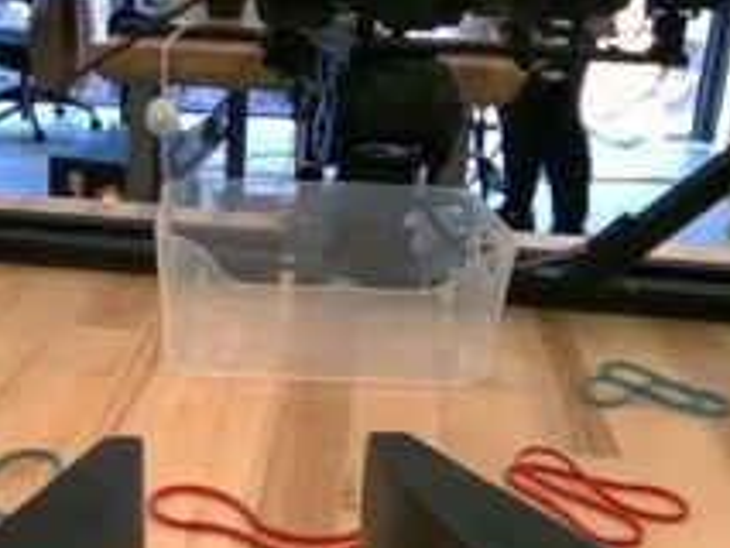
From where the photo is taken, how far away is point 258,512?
479 mm

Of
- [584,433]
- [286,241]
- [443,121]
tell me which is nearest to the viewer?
[584,433]

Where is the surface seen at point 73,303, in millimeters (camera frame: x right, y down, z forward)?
(-189, 19, 701)

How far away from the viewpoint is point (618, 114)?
14.013 ft

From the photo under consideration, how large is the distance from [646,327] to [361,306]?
0.226 meters

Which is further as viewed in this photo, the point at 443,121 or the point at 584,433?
the point at 443,121

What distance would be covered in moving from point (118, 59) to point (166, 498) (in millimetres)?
1780

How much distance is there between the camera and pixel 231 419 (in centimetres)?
56.2

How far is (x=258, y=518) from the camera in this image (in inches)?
18.62

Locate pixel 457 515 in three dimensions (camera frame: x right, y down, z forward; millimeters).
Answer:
(7, 19, 88)

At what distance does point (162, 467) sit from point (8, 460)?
0.072 m

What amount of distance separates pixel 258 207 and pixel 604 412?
0.753 feet

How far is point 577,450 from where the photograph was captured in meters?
0.567

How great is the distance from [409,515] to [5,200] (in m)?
0.883

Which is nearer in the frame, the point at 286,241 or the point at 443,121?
the point at 286,241

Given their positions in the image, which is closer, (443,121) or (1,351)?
(1,351)

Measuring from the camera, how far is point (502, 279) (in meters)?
0.602

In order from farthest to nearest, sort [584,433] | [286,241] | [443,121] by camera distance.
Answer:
[443,121] → [286,241] → [584,433]

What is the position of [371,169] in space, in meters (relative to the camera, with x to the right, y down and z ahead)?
(0.001, -0.068, 0.739)

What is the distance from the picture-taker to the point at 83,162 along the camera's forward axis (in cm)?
264.6

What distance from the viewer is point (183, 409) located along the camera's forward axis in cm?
56.5

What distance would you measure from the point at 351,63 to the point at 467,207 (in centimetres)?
12.1

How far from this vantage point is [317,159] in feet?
2.430
